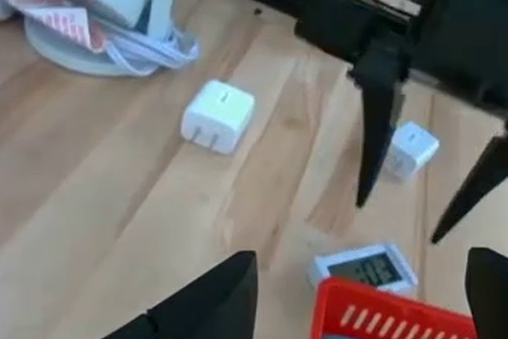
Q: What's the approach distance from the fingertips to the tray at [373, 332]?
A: around 0.112 m
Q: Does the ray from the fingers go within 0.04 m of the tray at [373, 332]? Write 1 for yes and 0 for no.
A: 0
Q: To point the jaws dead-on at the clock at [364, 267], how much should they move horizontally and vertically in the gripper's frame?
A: right by 0.012 m, then down by 0.095 m
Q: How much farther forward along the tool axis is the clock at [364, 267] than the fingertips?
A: around 0.172 m
